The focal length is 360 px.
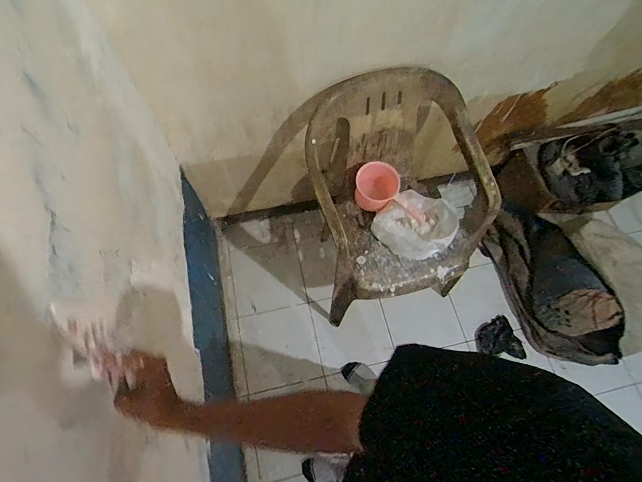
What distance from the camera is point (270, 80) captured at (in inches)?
40.83

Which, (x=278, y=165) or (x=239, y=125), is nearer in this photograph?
(x=239, y=125)

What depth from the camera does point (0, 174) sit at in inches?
15.71

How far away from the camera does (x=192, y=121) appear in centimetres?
111.6

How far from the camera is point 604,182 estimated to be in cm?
196.6

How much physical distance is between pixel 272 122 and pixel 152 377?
91.1 centimetres

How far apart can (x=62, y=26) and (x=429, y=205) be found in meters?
1.070

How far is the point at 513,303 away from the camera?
1.644 meters

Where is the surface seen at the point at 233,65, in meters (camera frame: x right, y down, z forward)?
(-0.239, -0.478, 0.981)

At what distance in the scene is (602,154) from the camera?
5.462ft

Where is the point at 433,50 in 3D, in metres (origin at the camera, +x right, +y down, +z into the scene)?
(0.362, -0.613, 1.155)

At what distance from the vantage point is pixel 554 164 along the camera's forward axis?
1.882 meters

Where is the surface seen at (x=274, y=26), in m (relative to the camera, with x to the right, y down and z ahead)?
(-0.114, -0.530, 0.889)

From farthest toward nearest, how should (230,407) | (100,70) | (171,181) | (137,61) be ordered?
1. (230,407)
2. (171,181)
3. (137,61)
4. (100,70)

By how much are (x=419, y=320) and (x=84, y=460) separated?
145.0 centimetres

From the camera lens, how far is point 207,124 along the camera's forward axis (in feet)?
3.738

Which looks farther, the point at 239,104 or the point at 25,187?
the point at 239,104

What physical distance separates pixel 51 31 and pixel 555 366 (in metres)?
2.040

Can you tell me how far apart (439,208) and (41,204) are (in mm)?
1028

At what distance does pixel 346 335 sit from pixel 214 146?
0.946 metres

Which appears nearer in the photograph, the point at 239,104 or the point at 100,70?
the point at 100,70

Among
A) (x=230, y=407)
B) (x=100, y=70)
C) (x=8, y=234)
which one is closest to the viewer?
(x=8, y=234)

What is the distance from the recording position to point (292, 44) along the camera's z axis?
3.058 feet
